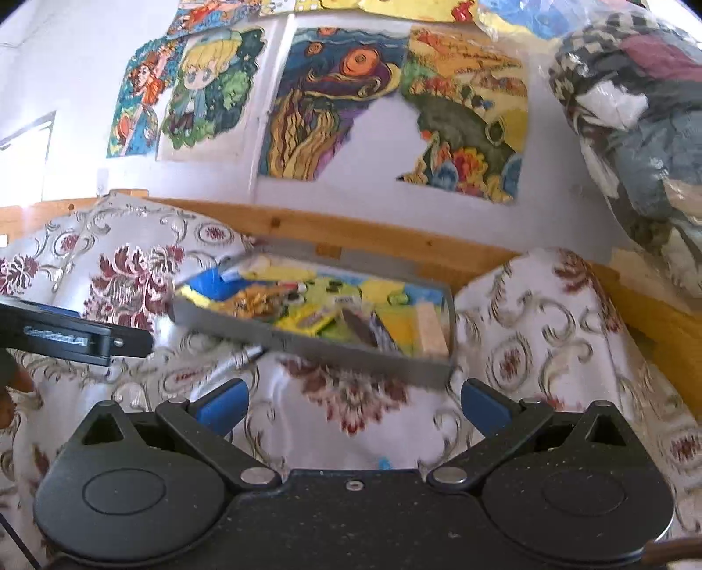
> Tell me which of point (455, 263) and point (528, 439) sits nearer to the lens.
It looks like point (528, 439) is nearer.
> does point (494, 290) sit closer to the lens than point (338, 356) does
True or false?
false
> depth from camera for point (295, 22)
Its depth is about 540 millimeters.
